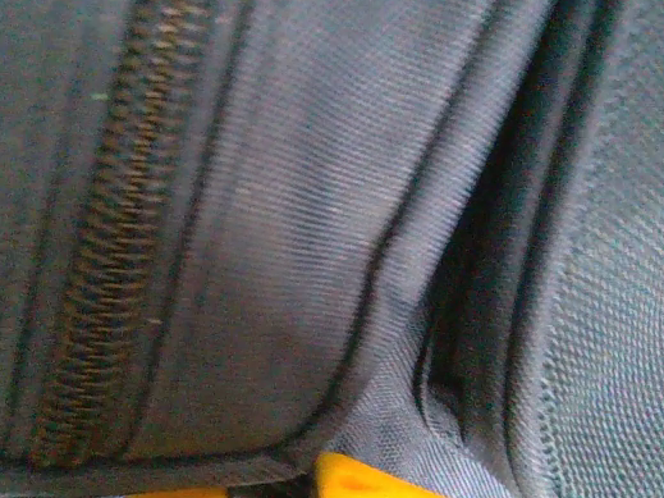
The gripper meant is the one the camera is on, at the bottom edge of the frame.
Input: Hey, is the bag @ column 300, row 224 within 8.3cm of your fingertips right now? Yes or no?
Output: yes
